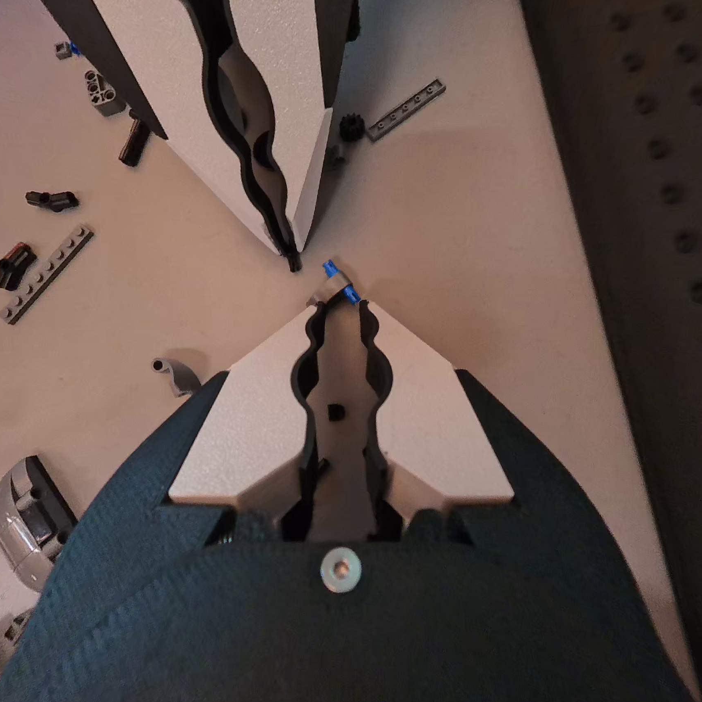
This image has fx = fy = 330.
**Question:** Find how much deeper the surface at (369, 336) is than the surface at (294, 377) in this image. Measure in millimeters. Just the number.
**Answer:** 31

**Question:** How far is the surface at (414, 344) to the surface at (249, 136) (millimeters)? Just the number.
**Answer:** 157

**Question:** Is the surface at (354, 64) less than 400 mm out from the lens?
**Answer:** Yes

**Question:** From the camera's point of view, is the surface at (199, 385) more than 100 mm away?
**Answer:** Yes

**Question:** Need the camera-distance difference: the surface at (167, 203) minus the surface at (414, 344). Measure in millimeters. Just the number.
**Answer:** 70

